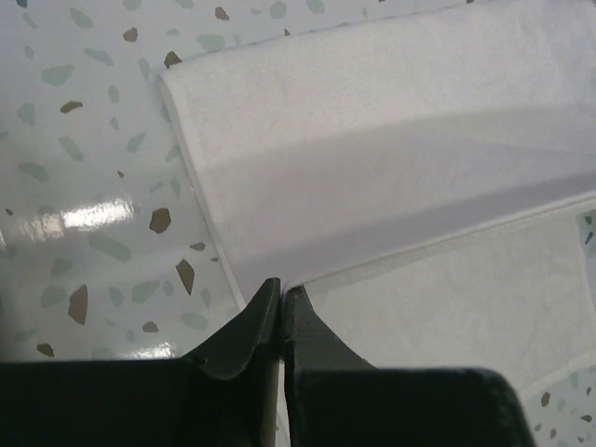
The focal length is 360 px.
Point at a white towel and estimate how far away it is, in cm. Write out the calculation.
Location: (348, 146)
Endpoints: (369, 22), (427, 244)
Size in the image = √((427 - 369)² + (244 - 22)²) = 229 px
Physical size ≈ 19.3 cm
Distance = focal length · physical size / size in the image = 360 · 19.3 / 229 = 30.3 cm
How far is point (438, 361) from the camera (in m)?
0.339
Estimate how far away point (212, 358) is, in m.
0.072
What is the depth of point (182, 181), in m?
0.268
